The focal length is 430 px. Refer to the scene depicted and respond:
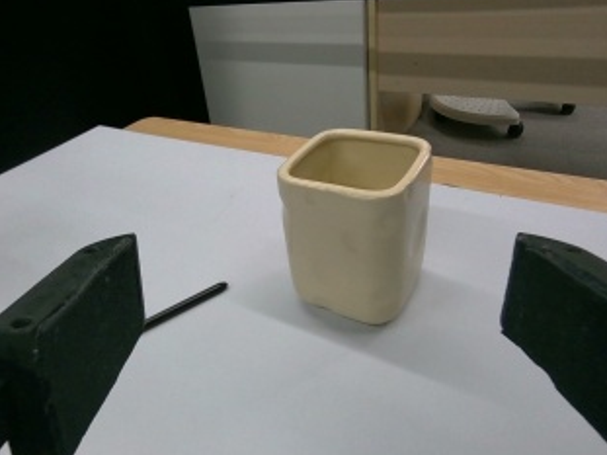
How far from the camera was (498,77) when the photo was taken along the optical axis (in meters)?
1.324

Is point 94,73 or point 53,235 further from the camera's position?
point 94,73

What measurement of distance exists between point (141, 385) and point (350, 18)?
142.0cm

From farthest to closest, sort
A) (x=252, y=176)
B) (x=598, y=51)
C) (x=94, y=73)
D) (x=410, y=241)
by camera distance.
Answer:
(x=94, y=73), (x=598, y=51), (x=252, y=176), (x=410, y=241)

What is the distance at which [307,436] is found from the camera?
0.234 m

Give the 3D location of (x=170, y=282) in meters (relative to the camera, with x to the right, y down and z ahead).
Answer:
(-0.111, 0.046, 0.351)

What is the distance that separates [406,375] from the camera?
259 mm

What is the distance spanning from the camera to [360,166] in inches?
12.17

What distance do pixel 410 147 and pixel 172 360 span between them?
0.700 ft

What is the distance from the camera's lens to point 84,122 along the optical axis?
4.844 ft

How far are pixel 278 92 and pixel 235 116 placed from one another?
0.263m

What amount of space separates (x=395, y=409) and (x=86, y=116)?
1.567 meters

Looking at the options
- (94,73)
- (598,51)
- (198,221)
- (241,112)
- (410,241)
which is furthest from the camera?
(241,112)

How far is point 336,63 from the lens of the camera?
59.92 inches

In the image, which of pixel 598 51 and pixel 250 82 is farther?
pixel 250 82

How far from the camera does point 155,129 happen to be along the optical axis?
68.8 centimetres

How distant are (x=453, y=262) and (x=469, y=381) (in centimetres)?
10.8

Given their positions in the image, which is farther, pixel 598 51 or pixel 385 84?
pixel 385 84

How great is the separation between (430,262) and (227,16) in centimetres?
156.9

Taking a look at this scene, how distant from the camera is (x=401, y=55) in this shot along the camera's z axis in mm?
1410

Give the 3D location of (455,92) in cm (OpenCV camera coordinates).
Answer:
(49.6, -44.0, 140.4)

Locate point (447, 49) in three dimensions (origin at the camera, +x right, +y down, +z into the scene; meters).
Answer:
(0.450, -0.555, 1.340)

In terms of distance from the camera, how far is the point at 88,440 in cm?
24.2
